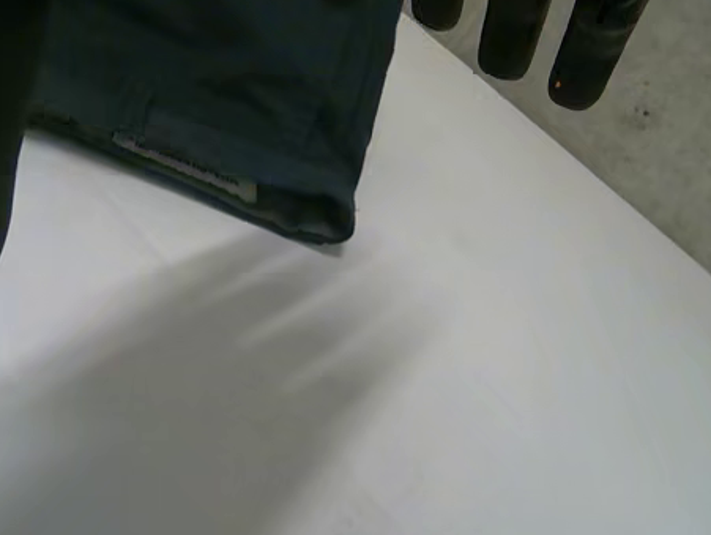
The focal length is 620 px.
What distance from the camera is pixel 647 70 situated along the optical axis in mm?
626

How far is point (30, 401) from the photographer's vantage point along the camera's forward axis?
0.17 metres

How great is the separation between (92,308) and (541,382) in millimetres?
224

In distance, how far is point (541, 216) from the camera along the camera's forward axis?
48.9cm

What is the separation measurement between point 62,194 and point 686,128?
598 mm

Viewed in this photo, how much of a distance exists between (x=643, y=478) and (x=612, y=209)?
0.34 metres

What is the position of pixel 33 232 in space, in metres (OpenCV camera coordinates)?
(-0.116, -0.013, 0.217)

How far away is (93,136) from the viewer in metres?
0.26

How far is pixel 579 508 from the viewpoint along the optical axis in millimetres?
276

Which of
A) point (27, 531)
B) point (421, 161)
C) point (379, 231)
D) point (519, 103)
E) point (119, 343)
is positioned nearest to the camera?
point (27, 531)

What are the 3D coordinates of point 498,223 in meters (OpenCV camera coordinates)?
(0.099, -0.031, 0.438)

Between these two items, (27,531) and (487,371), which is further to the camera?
(487,371)

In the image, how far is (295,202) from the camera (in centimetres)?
29.2

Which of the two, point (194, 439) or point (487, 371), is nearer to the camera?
point (194, 439)

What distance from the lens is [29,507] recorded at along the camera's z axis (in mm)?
158

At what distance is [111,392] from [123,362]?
0.49 inches

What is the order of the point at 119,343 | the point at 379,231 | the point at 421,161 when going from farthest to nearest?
1. the point at 421,161
2. the point at 379,231
3. the point at 119,343

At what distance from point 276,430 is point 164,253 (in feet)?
0.27

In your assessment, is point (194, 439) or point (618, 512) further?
point (618, 512)

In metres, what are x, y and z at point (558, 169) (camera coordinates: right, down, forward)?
(0.193, -0.094, 0.602)

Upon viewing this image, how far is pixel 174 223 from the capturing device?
25.7cm

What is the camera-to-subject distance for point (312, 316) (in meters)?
0.27

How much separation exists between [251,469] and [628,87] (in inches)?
23.33
